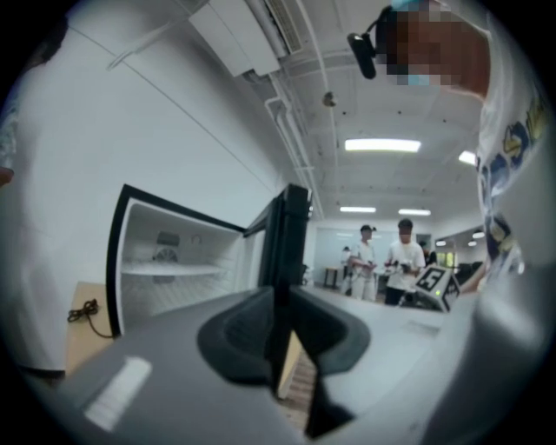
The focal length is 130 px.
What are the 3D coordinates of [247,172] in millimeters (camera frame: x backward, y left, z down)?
(-1671, 418, -668)

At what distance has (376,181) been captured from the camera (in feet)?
11.841

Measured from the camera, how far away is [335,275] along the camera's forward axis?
4.511m

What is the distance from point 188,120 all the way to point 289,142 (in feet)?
4.701

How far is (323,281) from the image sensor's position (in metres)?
4.676

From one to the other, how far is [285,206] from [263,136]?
236.2cm

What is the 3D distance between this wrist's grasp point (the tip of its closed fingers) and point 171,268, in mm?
405

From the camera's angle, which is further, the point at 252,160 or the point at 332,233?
the point at 332,233

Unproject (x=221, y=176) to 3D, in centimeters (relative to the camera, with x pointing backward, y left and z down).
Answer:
(-128.1, 59.5, -48.9)

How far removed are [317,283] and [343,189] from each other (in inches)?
147.29

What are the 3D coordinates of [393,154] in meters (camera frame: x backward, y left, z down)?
(-2.389, -2.825, -1.675)

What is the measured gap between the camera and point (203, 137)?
1015 millimetres

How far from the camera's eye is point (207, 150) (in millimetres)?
1078

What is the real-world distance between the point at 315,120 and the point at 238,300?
3.019 meters

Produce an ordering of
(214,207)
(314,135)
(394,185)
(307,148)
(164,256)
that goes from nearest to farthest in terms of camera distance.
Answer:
(164,256) → (214,207) → (307,148) → (314,135) → (394,185)

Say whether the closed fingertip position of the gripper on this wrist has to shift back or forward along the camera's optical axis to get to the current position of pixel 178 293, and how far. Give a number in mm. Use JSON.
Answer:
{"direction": "forward", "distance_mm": 318}

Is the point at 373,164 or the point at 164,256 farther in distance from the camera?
the point at 373,164

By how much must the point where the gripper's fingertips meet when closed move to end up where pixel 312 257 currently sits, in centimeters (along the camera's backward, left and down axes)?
(-508.1, -139.2, 141.1)

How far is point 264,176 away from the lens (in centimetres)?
208.0

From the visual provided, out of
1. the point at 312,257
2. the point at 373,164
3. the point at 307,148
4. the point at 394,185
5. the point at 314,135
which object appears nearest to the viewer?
the point at 307,148

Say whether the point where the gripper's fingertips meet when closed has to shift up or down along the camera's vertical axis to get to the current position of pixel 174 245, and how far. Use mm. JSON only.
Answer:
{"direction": "down", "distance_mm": 37}

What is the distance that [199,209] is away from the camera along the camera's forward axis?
106.4 cm

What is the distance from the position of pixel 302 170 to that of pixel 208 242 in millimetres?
2387

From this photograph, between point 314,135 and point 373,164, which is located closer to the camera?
point 314,135

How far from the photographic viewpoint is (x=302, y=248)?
117 millimetres

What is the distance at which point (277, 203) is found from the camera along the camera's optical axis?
0.381 ft

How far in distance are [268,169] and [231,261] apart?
2.033 meters
